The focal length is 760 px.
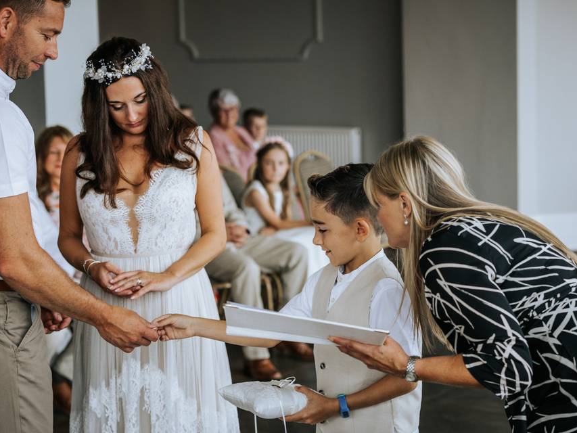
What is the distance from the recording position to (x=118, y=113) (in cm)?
214

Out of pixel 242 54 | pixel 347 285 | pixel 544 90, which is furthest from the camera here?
pixel 242 54

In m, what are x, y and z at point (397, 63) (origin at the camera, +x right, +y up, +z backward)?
(1.21, 1.70, -8.40)

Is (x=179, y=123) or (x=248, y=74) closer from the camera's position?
(x=179, y=123)

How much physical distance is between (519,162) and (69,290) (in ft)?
20.4

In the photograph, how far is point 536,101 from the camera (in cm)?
739

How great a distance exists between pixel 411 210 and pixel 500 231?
0.60 feet

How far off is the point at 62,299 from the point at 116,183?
1.59 ft

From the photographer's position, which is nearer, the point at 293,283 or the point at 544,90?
the point at 293,283

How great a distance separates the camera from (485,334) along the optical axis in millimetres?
1431

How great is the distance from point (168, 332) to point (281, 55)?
23.5 ft

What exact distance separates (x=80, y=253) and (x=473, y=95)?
6.03m

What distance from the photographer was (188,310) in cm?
219

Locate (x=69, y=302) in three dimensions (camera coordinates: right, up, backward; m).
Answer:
(-0.51, -0.20, -1.78)

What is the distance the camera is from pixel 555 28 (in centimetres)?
740

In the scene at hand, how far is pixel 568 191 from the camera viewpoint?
7.61 metres

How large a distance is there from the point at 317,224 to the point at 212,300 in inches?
20.9

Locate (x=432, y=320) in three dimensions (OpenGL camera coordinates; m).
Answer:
(0.33, -0.24, -1.71)

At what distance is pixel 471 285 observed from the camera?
145 centimetres

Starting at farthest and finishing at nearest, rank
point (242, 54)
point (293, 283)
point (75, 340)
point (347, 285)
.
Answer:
point (242, 54) → point (293, 283) → point (75, 340) → point (347, 285)

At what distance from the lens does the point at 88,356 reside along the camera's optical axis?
2.15m

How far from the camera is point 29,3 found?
65.2 inches

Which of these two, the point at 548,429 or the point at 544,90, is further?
the point at 544,90
